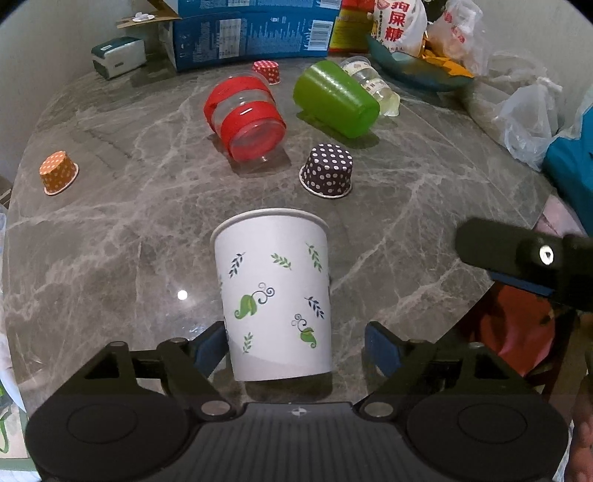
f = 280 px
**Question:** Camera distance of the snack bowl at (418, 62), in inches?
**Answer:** Around 14.0in.

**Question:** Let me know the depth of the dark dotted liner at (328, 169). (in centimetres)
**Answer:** It's about 21.8cm away.

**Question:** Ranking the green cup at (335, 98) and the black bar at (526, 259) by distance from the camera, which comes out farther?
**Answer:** The farther one is the green cup.

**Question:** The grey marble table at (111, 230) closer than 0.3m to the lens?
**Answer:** yes

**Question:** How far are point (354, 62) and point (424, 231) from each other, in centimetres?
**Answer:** roughly 23.9cm

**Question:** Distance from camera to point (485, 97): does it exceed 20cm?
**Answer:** yes

